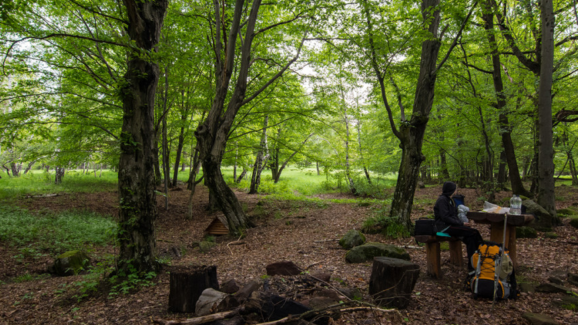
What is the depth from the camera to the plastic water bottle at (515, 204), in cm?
480.1
